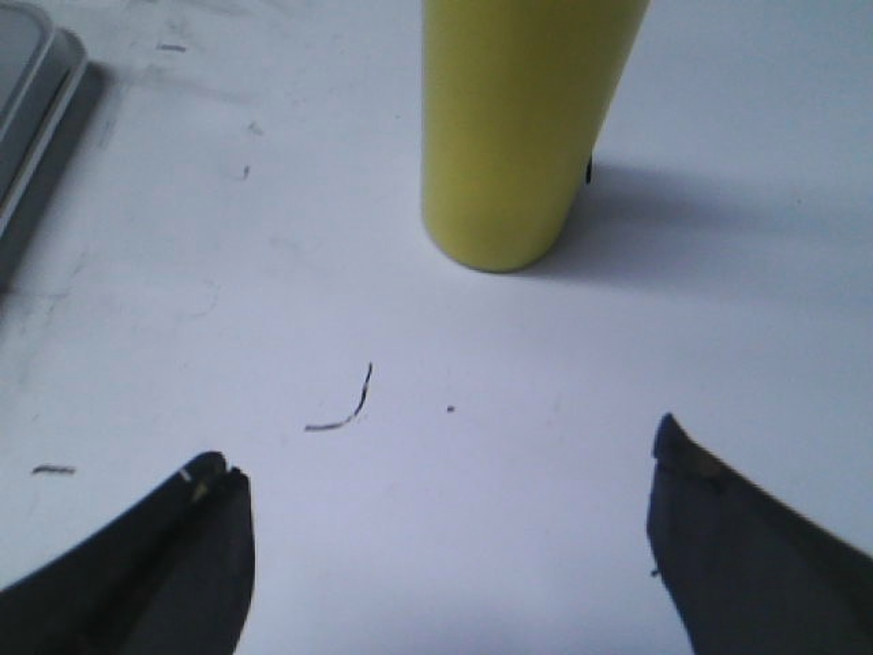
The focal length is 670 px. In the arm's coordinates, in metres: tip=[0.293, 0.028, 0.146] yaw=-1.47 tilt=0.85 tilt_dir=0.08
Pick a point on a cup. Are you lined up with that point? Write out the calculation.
Cup: at (523, 74)
Spot straight below the gripper: (445, 587)
Gap right in the picture: about 0.023 m
Gap up in the picture: about 0.118 m
Picture right, in the arm's axes = (cos(yaw), sin(yaw)) = (cos(-1.47), sin(-1.47)) = (0.101, -0.995)
Picture up, in the arm's axes = (-sin(yaw), cos(yaw)) = (0.995, 0.101)
Move = gap right * picture right + gap up * picture up = 0.023 * (0.101, -0.995) + 0.118 * (0.995, 0.101) = (0.120, -0.011) m
Goal = tip + move = (0.293, 0.028) + (0.120, -0.011) = (0.413, 0.017) m
Length of the move = sqrt(0.120^2 + (-0.011)^2) = 0.121 m
Lined up (within 0.02 m)? 0.121 >= 0.02, so no
